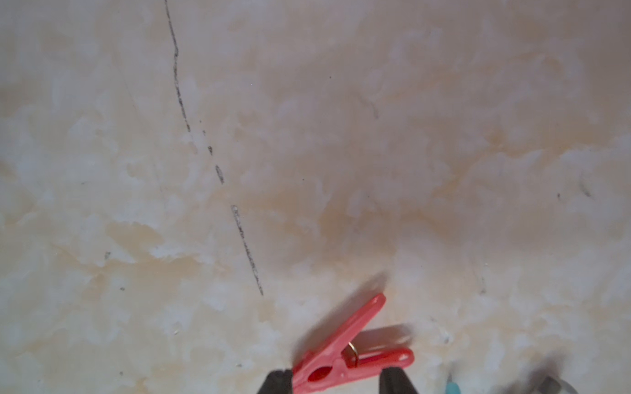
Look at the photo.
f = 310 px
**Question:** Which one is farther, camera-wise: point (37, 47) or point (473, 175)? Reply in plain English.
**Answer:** Point (37, 47), by depth.

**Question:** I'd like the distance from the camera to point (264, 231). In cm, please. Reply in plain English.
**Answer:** I'd say 15.1 cm.

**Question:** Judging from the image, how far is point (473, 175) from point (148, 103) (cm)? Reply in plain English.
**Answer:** It's about 16.3 cm.

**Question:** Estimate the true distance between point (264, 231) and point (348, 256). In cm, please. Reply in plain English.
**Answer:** The distance is about 4.2 cm.

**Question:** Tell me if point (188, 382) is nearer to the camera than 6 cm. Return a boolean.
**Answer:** false

